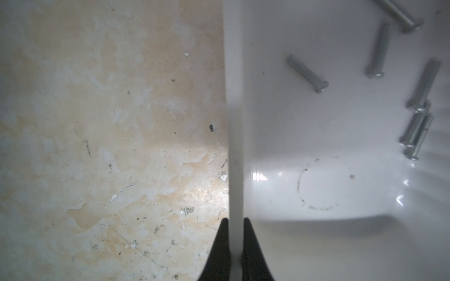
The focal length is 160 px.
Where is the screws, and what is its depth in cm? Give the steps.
Pixel: (307, 74)
Endpoints: (286, 59), (324, 88)
Size in pixels = √((324 - 286)² + (88 - 59)²) = 48 px
True size ≈ 3.6 cm
Depth = focal length · true size / size in pixels = 160 · 3.6 / 48 = 12.0 cm
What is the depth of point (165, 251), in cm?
17.1
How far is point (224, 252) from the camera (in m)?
0.07
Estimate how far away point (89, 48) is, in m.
0.14
